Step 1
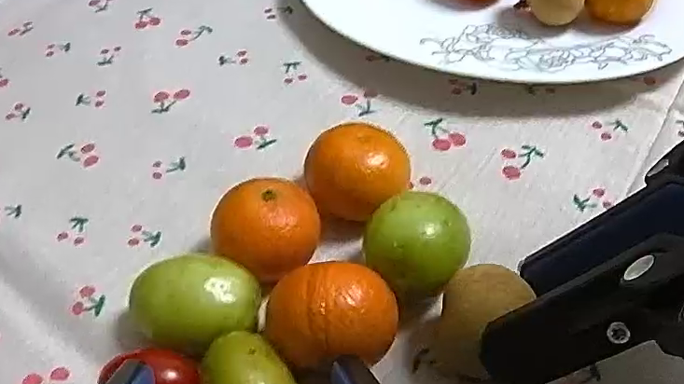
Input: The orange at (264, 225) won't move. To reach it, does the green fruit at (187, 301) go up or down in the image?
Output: Up
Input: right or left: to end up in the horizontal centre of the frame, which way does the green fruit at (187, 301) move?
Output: Right
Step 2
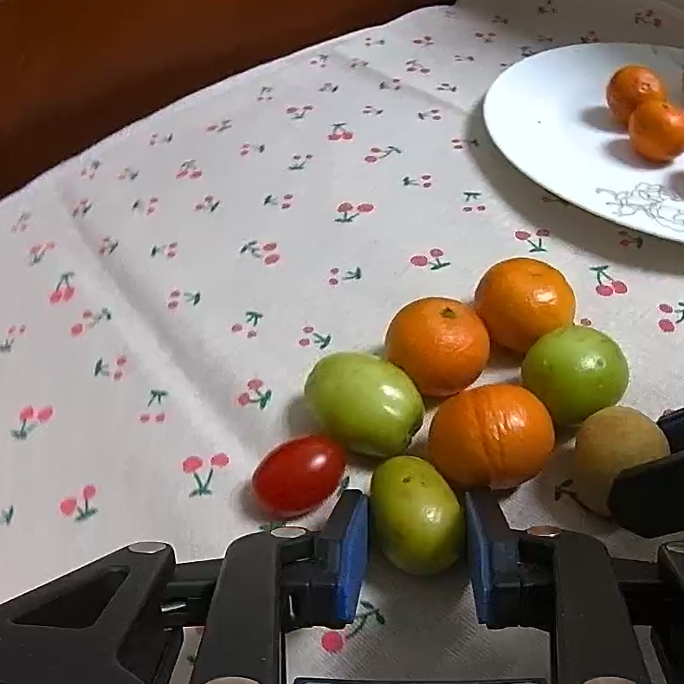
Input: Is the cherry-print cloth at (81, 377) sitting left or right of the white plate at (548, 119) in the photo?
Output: Left
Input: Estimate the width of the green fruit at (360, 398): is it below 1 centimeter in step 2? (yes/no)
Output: No
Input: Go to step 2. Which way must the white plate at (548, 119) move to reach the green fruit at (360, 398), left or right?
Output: Left
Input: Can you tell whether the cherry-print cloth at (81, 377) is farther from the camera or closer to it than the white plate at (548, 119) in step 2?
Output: Closer
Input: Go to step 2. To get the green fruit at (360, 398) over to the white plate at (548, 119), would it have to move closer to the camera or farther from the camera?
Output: Farther
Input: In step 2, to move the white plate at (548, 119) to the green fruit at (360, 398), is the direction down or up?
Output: Down
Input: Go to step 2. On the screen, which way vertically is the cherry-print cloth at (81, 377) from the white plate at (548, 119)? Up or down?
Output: Down
